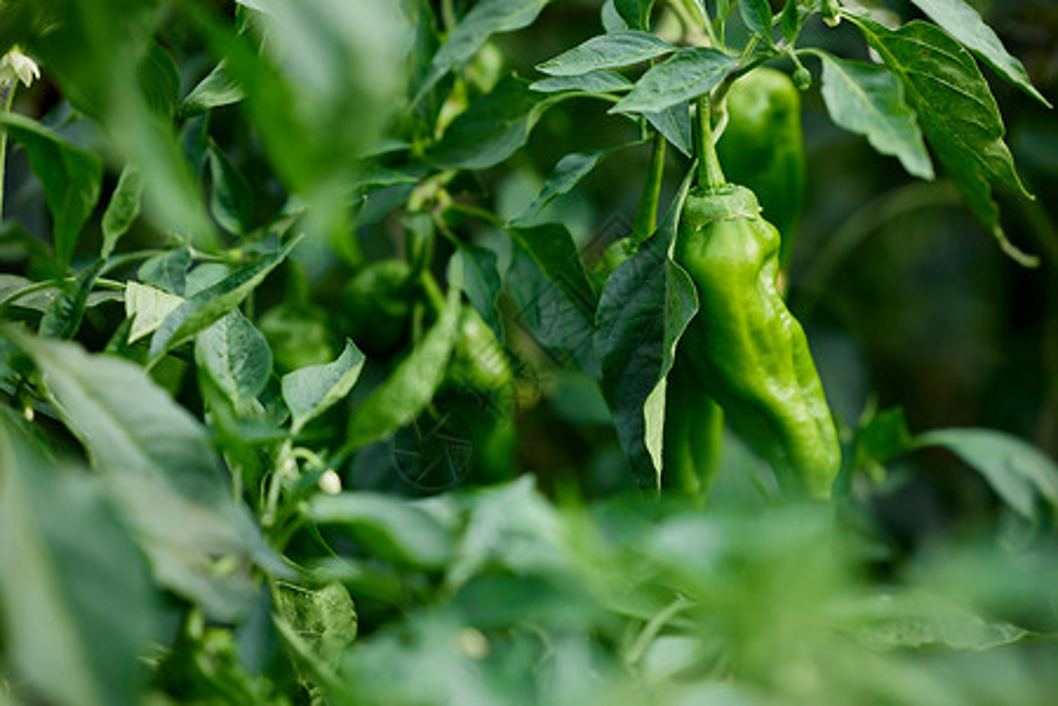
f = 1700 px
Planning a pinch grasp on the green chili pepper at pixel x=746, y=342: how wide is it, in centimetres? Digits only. 4.1
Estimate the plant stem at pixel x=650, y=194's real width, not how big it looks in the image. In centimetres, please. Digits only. 0.6
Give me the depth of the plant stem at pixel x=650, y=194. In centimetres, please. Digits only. 55.7
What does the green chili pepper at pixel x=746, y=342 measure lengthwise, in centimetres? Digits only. 12.9
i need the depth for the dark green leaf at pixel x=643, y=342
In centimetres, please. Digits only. 52.2
